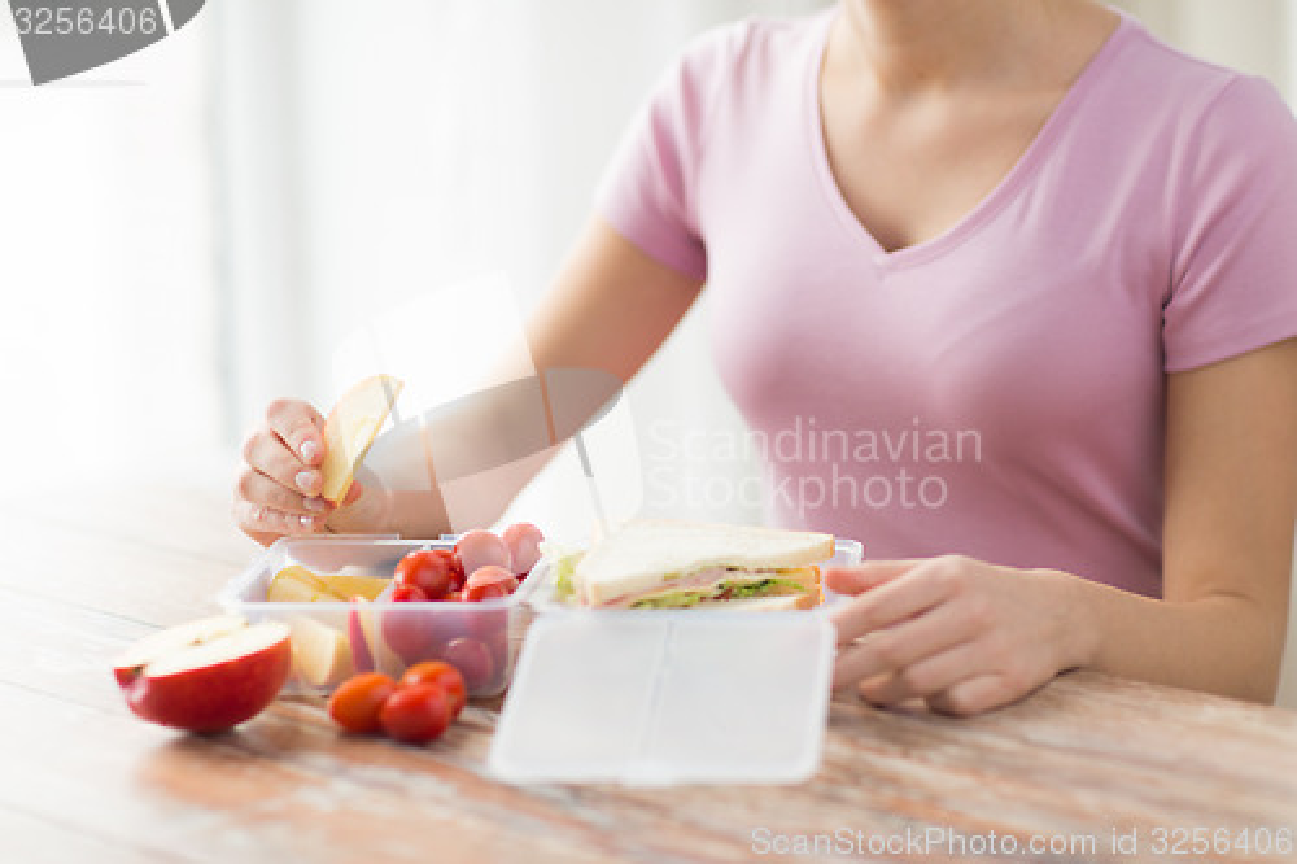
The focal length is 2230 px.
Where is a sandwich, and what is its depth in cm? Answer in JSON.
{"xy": [699, 569], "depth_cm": 102.2}
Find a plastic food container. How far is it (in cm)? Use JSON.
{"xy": [667, 694], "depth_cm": 96.1}
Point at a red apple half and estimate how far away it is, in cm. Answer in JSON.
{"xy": [206, 673], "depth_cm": 101.1}
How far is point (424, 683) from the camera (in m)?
1.024
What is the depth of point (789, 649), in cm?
97.8
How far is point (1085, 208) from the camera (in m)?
1.298
